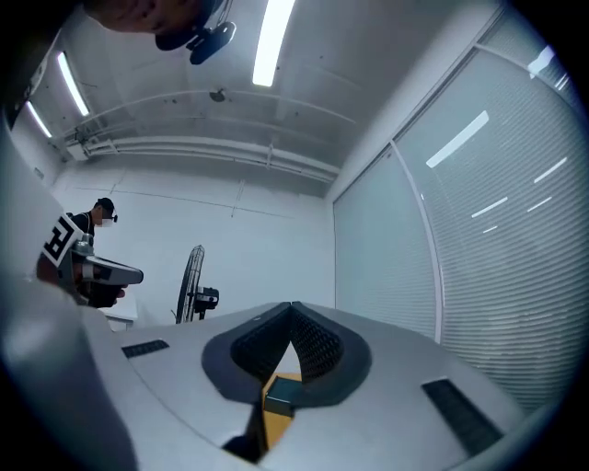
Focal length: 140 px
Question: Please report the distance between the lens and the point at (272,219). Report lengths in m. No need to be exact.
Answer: 1.92

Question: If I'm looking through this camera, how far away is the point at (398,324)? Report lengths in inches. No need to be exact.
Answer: 27

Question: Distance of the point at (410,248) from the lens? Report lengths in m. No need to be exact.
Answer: 0.75

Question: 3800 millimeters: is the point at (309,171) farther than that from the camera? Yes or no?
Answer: No

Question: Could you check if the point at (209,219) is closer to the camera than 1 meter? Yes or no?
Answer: No

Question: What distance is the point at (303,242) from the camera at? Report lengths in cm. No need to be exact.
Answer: 187

